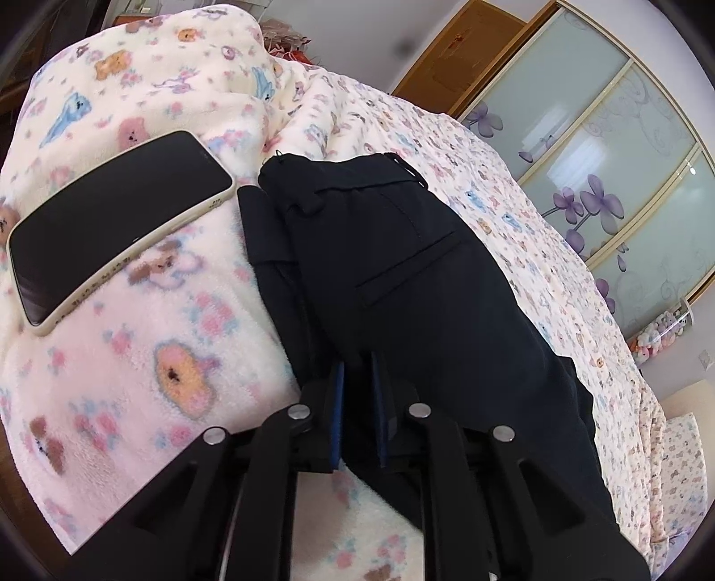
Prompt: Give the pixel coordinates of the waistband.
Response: (357, 178)

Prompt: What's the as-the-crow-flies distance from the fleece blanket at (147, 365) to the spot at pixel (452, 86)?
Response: roughly 2.887 metres

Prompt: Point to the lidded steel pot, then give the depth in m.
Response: I don't see the lidded steel pot anywhere in the frame.

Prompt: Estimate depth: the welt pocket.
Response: 0.159 metres.

